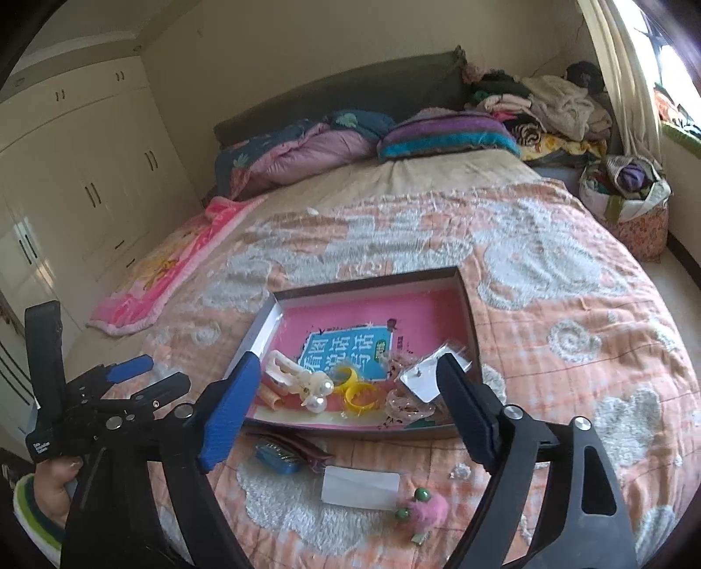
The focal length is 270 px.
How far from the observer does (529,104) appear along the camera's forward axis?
1001 millimetres

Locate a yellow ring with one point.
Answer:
(362,396)

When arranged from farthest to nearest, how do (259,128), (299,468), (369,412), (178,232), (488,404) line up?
(259,128)
(178,232)
(369,412)
(299,468)
(488,404)

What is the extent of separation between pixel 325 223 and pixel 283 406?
0.499m

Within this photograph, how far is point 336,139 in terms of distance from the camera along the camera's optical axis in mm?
1189

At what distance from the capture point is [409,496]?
7.16 inches

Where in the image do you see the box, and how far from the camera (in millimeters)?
(368, 281), 396 millimeters

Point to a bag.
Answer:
(627, 197)

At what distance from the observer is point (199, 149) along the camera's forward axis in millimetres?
2220

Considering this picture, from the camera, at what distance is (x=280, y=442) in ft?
0.772

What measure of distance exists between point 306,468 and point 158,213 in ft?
9.224

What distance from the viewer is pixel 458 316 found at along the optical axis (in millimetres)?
328

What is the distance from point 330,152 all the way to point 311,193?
33.8 centimetres

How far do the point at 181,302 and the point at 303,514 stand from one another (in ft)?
2.037

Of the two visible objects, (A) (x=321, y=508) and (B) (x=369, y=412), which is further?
(B) (x=369, y=412)

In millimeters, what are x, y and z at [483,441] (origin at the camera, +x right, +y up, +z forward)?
(42, -48, 66)

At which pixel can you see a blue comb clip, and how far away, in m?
[278, 458], 0.220 m

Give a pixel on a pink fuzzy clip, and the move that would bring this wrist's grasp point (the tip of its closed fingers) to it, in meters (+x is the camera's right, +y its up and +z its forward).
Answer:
(423,508), offset (0.058, -0.139, 0.023)

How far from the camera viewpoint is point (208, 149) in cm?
221.2

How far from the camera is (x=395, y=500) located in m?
0.183

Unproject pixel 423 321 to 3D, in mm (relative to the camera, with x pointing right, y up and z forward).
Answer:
(98, -46, 341)

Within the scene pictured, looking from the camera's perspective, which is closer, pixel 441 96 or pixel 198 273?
pixel 198 273

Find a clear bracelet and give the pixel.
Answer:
[408, 405]
